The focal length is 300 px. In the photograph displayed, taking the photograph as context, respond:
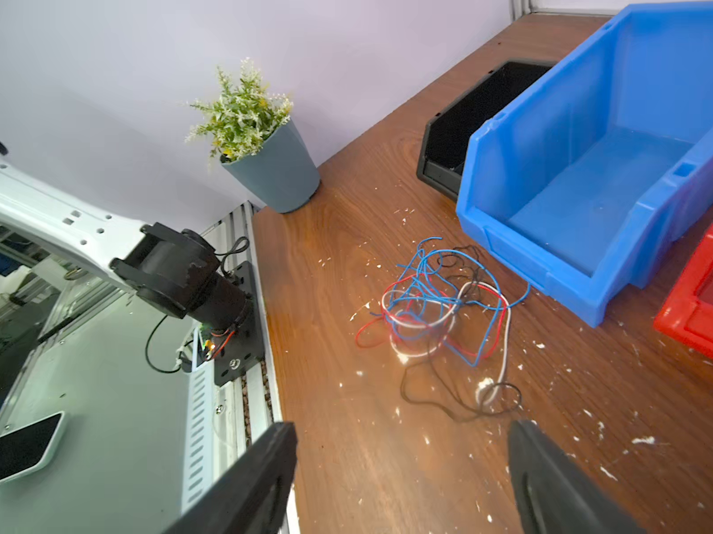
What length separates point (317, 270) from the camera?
1.471 feet

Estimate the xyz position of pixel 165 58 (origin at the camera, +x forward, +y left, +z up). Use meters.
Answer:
(0.519, 0.304, 0.312)

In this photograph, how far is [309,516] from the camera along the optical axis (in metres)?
0.259

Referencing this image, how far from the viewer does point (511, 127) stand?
265 mm

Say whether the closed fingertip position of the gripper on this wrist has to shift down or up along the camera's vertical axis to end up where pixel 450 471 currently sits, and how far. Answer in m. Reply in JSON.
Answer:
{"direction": "down", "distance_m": 0.097}

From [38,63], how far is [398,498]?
0.707 m

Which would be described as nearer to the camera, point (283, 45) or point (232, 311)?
point (232, 311)

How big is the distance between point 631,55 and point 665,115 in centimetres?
6.6

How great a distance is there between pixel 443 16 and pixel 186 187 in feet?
1.985

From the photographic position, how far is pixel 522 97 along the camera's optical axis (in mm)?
263

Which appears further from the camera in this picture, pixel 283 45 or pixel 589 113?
pixel 283 45

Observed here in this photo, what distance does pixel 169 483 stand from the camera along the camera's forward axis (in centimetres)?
35.9

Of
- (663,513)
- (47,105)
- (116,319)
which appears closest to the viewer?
(663,513)

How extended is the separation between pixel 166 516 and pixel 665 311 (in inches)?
19.02

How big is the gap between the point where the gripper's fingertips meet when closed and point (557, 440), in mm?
183

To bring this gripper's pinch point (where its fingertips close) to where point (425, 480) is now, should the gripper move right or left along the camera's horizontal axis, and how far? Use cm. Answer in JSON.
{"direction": "right", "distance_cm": 4.4}

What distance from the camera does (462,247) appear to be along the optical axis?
342 millimetres

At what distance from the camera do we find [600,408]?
0.198 meters

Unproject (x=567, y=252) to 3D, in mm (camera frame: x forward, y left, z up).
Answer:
(274, -208, 13)

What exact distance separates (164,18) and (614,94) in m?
0.629

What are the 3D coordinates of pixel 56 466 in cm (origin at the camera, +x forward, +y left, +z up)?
(48.2, 43.0, -26.9)

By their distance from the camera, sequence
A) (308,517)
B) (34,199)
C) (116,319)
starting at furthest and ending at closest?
(116,319), (34,199), (308,517)

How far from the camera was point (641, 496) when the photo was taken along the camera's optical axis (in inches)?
6.48

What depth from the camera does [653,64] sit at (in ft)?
0.851

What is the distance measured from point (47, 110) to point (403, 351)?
64.2cm

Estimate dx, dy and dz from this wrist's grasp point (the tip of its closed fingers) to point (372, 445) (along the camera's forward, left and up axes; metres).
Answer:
(0.172, -0.005, -0.097)

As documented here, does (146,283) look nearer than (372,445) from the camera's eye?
No
